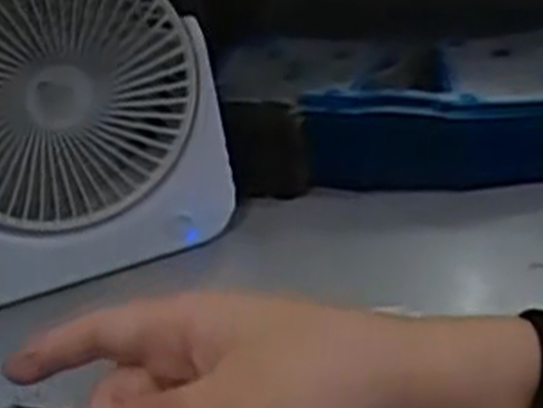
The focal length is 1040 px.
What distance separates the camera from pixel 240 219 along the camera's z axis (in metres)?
0.702

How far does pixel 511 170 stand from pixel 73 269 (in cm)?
28.7

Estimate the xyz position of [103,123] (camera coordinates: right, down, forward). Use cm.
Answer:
(-9.9, -4.8, 61.0)

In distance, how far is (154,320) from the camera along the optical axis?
0.389m

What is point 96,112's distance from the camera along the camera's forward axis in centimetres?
60.3

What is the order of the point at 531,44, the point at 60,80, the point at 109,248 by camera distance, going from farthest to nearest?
the point at 531,44
the point at 109,248
the point at 60,80

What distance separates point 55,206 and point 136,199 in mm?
51

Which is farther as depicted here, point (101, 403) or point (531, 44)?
point (531, 44)

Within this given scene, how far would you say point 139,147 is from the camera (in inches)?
24.74

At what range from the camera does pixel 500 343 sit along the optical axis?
14.96 inches

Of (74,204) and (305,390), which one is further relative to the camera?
(74,204)

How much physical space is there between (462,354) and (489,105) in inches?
13.86

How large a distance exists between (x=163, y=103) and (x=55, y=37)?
83mm

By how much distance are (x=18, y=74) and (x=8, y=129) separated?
0.039 m

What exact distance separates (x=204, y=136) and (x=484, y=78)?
205 millimetres

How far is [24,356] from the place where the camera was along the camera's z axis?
1.303ft

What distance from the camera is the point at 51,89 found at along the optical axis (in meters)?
0.587

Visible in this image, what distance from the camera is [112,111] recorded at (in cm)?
61.0

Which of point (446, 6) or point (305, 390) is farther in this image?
point (446, 6)

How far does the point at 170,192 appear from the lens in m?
0.651

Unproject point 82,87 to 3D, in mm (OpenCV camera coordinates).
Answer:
(-108, -66, 586)

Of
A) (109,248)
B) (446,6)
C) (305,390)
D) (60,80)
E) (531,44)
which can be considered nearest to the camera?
(305,390)

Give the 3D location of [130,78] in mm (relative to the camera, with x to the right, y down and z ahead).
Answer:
(-84, -75, 619)
